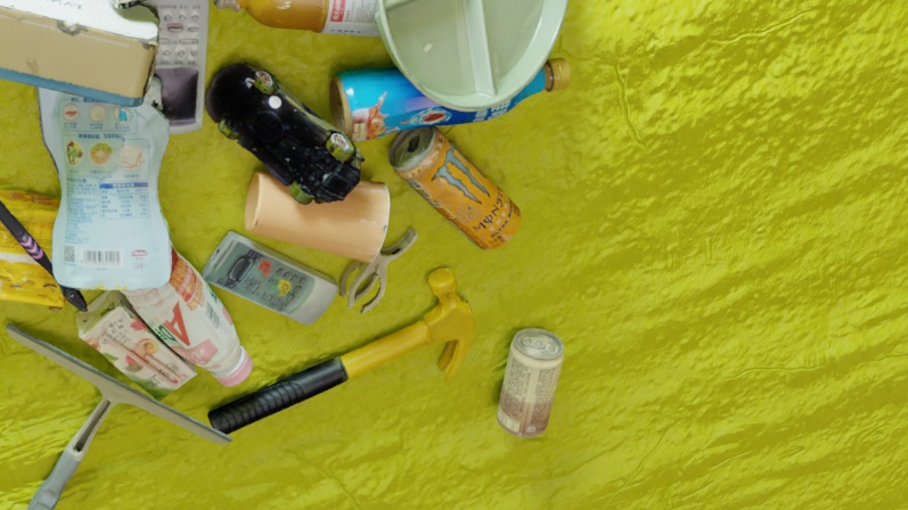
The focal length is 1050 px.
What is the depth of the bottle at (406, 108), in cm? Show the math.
Endpoints: (330, 96), (567, 84)
Real span ≈ 21.5 cm
Span in pixels = sqrt((567 - 330)^2 + (96 - 84)^2) = 237 px
Depth = focal length * real span / span in pixels = 1050 * 21.5 / 237 = 95.3 cm
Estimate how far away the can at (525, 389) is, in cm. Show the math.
Endpoints: (542, 329), (518, 436)
Real span ≈ 12.3 cm
Span in pixels = sqrt((542 - 518)^2 + (436 - 329)^2) = 110 px
Depth = focal length * real span / span in pixels = 1050 * 12.3 / 110 = 117.4 cm
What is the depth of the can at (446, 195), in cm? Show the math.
Endpoints: (399, 133), (509, 240)
Real span ≈ 14.8 cm
Span in pixels = sqrt((509 - 399)^2 + (240 - 133)^2) = 153 px
Depth = focal length * real span / span in pixels = 1050 * 14.8 / 153 = 101.6 cm
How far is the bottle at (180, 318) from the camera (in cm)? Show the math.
Endpoints: (160, 286), (242, 382)
Real span ≈ 12.2 cm
Span in pixels = sqrt((242 - 160)^2 + (382 - 286)^2) = 126 px
Depth = focal length * real span / span in pixels = 1050 * 12.2 / 126 = 101.7 cm
